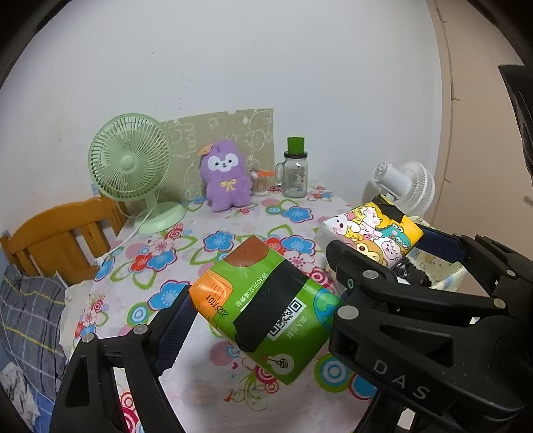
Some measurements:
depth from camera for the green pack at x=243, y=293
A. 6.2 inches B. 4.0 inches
B.
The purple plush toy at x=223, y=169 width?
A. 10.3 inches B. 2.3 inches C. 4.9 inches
C.
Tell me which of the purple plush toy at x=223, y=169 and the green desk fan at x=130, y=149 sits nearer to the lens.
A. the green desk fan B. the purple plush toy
A.
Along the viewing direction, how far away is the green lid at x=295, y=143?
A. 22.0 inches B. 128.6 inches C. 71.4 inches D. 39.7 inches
A.
